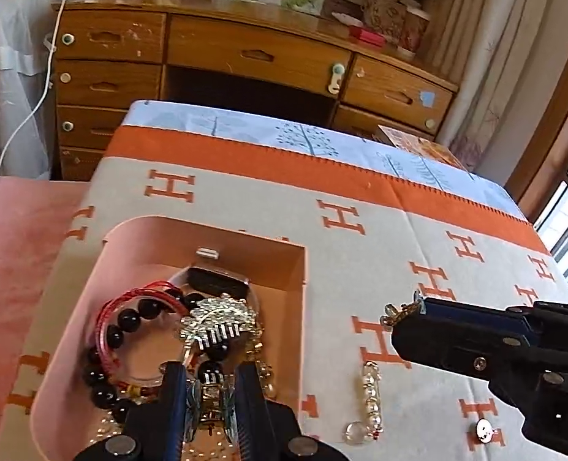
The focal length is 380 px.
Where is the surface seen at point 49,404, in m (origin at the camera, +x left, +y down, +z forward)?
(0.113, 0.084, 0.144)

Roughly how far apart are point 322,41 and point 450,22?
50.1cm

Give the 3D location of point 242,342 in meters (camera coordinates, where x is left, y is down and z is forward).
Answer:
(0.024, 0.068, 0.223)

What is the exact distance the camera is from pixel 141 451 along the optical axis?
0.068 metres

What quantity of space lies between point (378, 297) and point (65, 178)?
46.66 inches

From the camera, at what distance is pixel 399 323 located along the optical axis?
0.140m

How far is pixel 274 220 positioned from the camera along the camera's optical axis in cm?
35.3

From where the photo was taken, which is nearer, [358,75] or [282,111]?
[358,75]

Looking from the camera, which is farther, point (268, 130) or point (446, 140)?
point (446, 140)

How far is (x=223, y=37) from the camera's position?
90.6cm

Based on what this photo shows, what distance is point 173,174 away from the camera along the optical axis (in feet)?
1.202

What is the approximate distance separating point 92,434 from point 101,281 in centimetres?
9.3

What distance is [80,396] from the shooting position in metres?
0.176

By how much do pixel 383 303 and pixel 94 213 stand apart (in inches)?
10.29

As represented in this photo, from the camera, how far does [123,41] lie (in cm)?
87.3

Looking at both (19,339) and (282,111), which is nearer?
(19,339)

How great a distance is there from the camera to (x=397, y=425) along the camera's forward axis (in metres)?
0.229
